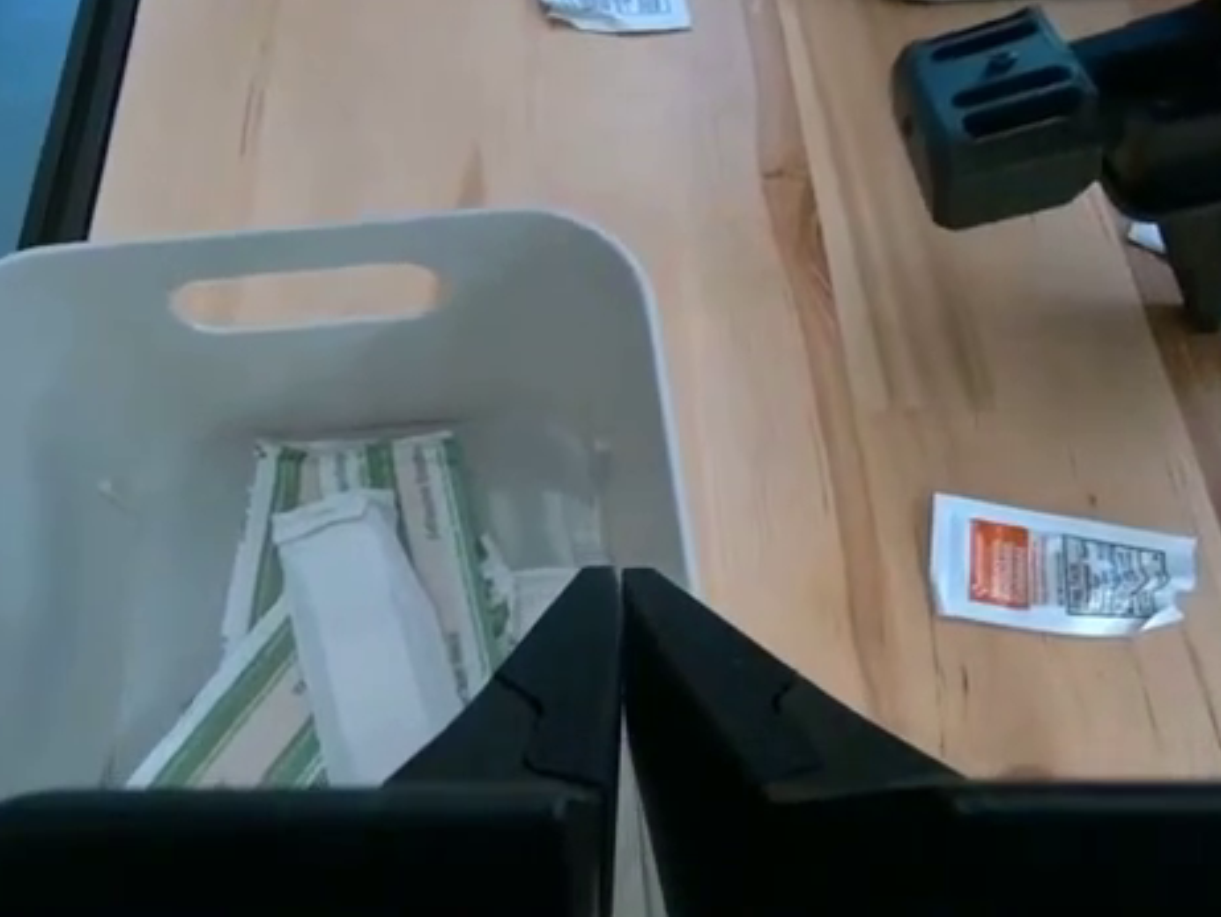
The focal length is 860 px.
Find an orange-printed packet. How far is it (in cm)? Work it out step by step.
Position in the image: (1034, 572)
Edge pixels: (930, 553), (1180, 594)
Apparent size = sqrt((1180 - 930)^2 + (594 - 553)^2) = 253 px
True size: about 6.1 cm
Distance = focal length * true size / apparent size = 860 * 6.1 / 253 = 20.7 cm
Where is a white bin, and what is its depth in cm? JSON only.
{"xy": [99, 408], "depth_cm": 20.0}
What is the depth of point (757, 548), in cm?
22.1
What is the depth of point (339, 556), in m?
0.216
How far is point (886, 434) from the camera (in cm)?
23.2
